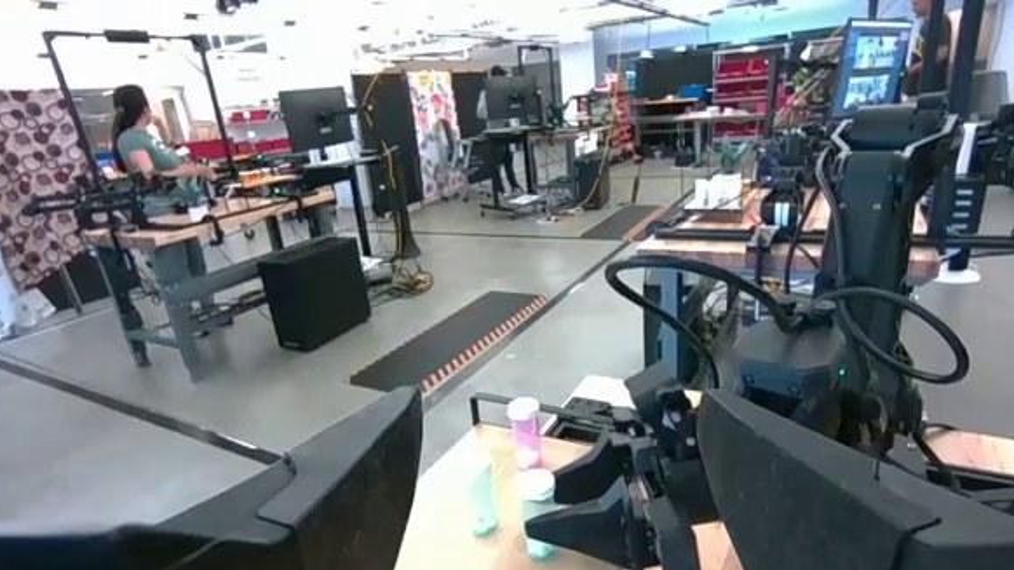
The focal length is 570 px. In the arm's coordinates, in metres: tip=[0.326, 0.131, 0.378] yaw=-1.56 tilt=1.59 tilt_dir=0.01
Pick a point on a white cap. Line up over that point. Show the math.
White cap: pixel (523, 408)
Spot straight below the gripper: below the image
Error right in the image ≈ -0.025 m
Error up in the image ≈ 0.333 m
Image right, in the arm's axes = (cos(yaw), sin(yaw)) = (cos(-1.56), sin(-1.56)) = (0.011, -1.000)
Image up, in the arm's axes = (-sin(yaw), cos(yaw)) = (1.000, 0.011)
Move = error right · image right + error up · image up = -0.025 · (0.011, -1.000) + 0.333 · (1.000, 0.011) = (0.333, 0.029) m
Goal = tip + move = (0.326, 0.131) + (0.333, 0.029) = (0.659, 0.160) m
Distance to move = √(0.333² + 0.029²) = 0.334 m
Lined up already (within 0.02 m)? 0.334 ≥ 0.02, so no
